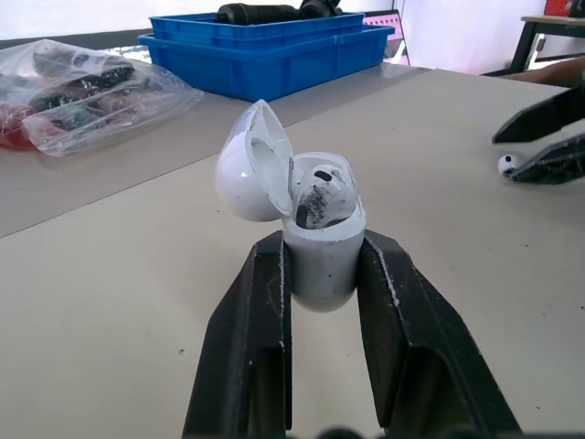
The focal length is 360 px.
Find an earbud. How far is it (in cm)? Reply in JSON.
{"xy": [325, 198], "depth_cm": 8.0}
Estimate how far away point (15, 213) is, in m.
0.217
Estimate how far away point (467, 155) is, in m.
0.300
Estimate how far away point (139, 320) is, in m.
0.151
